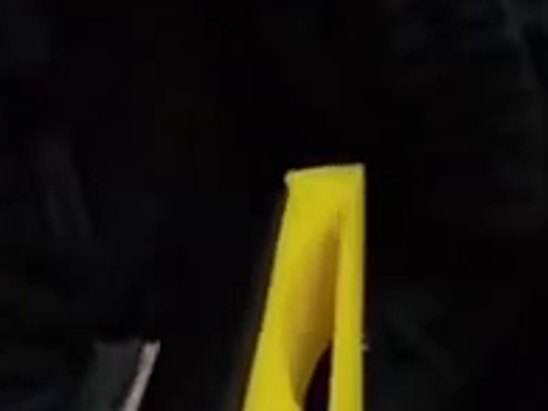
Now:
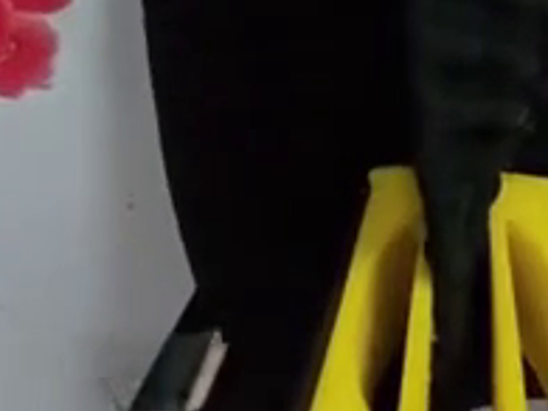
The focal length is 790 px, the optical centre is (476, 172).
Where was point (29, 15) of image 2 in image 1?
out of view
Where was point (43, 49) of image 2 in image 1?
out of view
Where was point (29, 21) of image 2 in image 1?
out of view
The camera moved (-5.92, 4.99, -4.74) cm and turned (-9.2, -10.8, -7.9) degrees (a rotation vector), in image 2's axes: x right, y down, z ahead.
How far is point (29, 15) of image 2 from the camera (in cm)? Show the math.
Same point in image 1: out of view, so can't triangulate
Depth ≈ 19.5 cm
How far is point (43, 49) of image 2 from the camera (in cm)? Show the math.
Same point in image 1: out of view, so can't triangulate
Depth ≈ 19.7 cm
